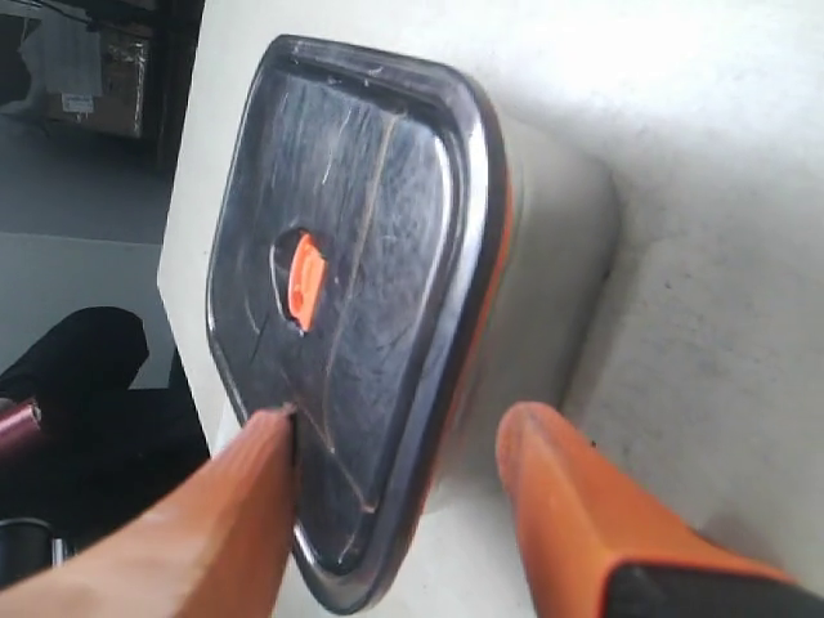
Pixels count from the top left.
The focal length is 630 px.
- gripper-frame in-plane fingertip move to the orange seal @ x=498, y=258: Right 2 centimetres, then up 3 centimetres
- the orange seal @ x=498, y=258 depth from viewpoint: 14 centimetres
